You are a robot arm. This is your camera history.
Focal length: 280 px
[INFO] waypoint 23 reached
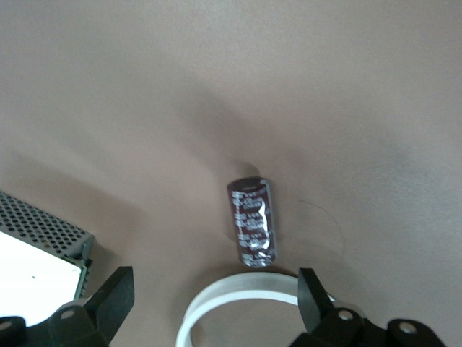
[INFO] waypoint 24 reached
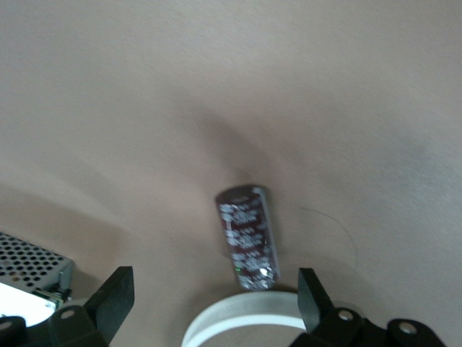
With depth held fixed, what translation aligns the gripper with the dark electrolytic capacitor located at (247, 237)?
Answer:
1.9 centimeters right and 2.6 centimeters up.
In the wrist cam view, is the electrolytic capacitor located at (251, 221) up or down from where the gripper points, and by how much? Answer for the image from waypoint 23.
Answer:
Target offset 2.7 centimeters up.
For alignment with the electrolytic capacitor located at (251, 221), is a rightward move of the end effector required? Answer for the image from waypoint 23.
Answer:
yep
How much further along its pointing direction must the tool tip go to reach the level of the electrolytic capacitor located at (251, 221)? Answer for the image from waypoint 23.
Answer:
Looks like 3.5 centimeters.
